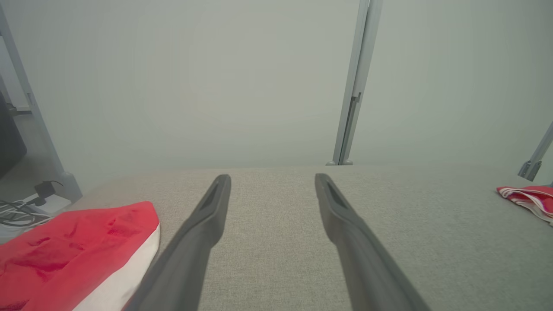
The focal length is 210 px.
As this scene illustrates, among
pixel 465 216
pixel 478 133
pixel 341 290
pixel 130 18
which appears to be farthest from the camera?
pixel 478 133

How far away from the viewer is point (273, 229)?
31.0cm

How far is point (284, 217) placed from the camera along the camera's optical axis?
0.333m

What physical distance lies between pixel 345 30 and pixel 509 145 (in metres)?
0.932

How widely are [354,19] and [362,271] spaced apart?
30.15 inches

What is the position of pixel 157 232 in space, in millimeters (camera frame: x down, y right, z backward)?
(90, -158, -281)

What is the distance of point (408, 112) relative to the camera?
782mm

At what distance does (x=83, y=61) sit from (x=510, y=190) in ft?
3.523

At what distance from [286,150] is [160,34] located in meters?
0.514

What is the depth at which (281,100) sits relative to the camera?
699 mm

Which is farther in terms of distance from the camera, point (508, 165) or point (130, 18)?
point (508, 165)

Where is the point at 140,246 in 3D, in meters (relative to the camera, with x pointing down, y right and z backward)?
(0.100, -0.167, -0.257)

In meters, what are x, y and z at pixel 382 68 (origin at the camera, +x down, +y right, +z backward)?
(-0.329, 0.360, -0.703)

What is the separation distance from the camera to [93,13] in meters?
0.511

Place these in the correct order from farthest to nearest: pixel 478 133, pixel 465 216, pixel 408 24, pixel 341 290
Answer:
1. pixel 478 133
2. pixel 408 24
3. pixel 465 216
4. pixel 341 290

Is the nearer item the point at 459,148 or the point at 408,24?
the point at 408,24

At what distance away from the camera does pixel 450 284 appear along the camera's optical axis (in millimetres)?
242

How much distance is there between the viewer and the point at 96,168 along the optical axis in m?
0.705

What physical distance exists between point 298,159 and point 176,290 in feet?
2.499

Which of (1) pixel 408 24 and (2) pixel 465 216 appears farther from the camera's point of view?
(1) pixel 408 24

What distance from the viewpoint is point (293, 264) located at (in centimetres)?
26.0

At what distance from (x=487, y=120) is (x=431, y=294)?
97.3 cm

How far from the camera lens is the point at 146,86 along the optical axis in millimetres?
614
